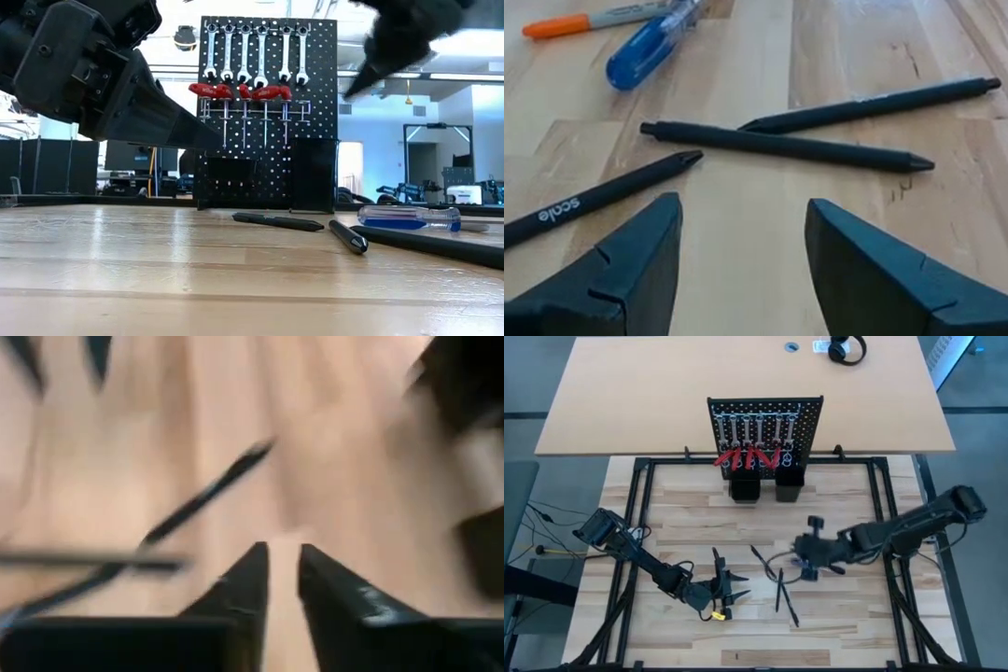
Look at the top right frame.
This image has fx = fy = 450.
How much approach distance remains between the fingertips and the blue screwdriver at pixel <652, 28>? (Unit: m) 0.207 m
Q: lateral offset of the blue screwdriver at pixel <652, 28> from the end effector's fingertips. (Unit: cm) 4.5 cm to the left
